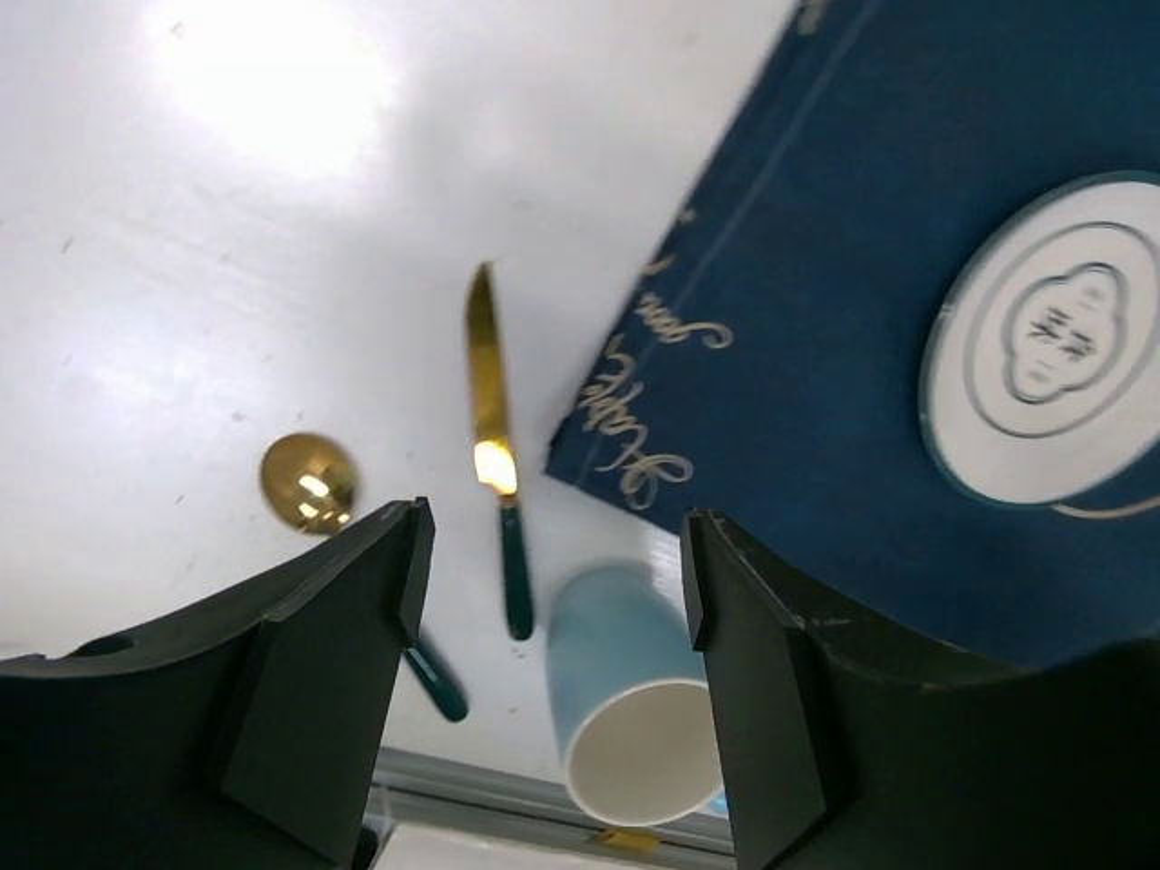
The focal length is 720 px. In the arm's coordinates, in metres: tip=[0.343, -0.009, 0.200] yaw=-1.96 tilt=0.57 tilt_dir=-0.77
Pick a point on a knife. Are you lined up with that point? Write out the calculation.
Knife: at (490, 394)
Where the gripper would land: (474, 336)
Offset right in the image ~ 0.006 m
Offset up in the image ~ -0.028 m
Image right, in the arm's axes = (cos(yaw), sin(yaw)) = (cos(-1.96), sin(-1.96)) = (-0.379, -0.925)
Image up, in the arm's axes = (-sin(yaw), cos(yaw)) = (0.925, -0.379)
Move = offset right * image right + offset up * image up = 0.006 * (-0.379, -0.925) + (-0.028) * (0.925, -0.379) = (-0.028, 0.005) m
Target = tip + move = (0.343, -0.009) + (-0.028, 0.005) = (0.315, -0.004) m
Distance to move = sqrt((-0.028)**2 + 0.005**2) = 0.028 m
Lined up (within 0.02 m)? 0.028 >= 0.02, so no
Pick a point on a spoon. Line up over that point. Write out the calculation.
Spoon: at (309, 472)
Where the gripper would land: (474, 336)
Offset right in the image ~ -0.079 m
Offset up in the image ~ -0.060 m
Image right, in the arm's axes = (cos(yaw), sin(yaw)) = (cos(-1.96), sin(-1.96)) = (-0.379, -0.925)
Image up, in the arm's axes = (-sin(yaw), cos(yaw)) = (0.925, -0.379)
Move = offset right * image right + offset up * image up = -0.079 * (-0.379, -0.925) + (-0.060) * (0.925, -0.379) = (-0.026, 0.096) m
Target = tip + move = (0.343, -0.009) + (-0.026, 0.096) = (0.317, 0.087) m
Distance to move = sqrt((-0.026)**2 + 0.096**2) = 0.099 m
Lined up to begin with (within 0.02 m)? 0.099 >= 0.02, so no
